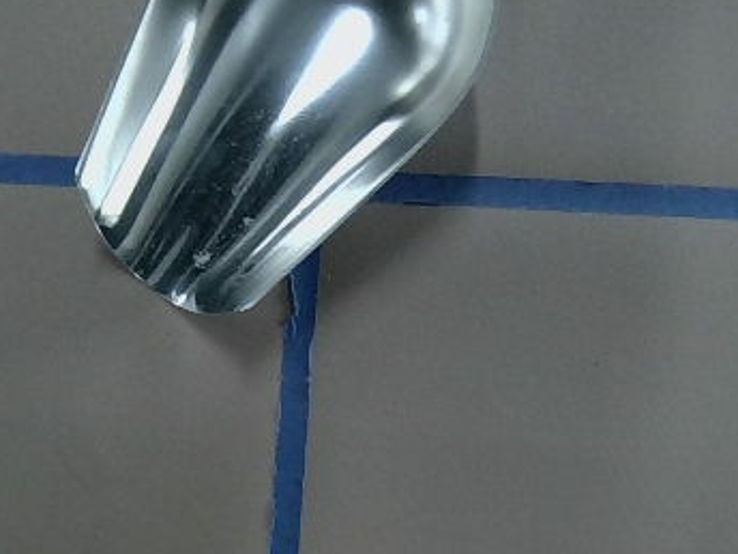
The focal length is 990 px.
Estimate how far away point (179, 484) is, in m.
0.33
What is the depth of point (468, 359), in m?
0.32
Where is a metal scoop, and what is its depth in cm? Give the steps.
Pixel: (299, 78)
Opposite edges: (140, 22), (422, 147)
Apparent span = √((422 - 140)² + (147 - 22)²) = 308 px
Actual span ≈ 9.3 cm
Depth = focal length · actual span / apparent span = 990 · 9.3 / 308 = 29.9 cm
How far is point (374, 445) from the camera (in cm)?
32.4
